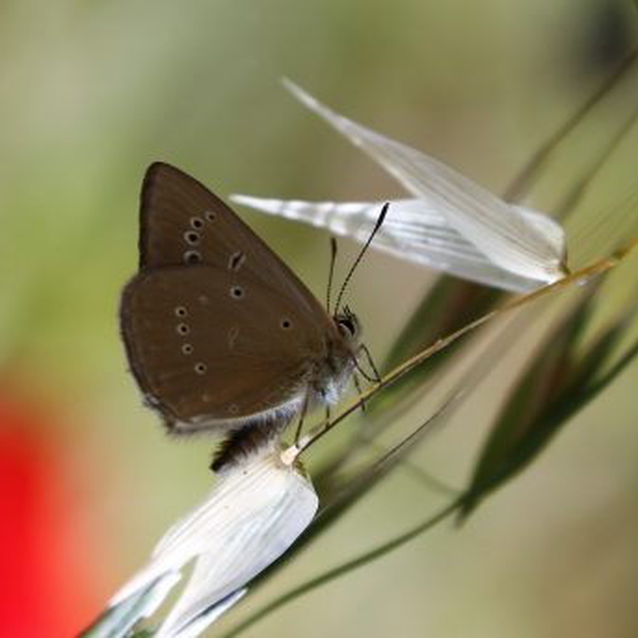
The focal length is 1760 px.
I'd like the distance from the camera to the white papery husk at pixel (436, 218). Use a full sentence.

The white papery husk at pixel (436, 218) lies at roughly 10.8 centimeters from the camera.

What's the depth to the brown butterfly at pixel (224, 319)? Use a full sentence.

From the viewpoint of this photo, the brown butterfly at pixel (224, 319) is 11.6 centimeters away.

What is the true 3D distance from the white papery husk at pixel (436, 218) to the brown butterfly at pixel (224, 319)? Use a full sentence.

The brown butterfly at pixel (224, 319) lies at a distance from the white papery husk at pixel (436, 218) of about 1.7 centimeters.

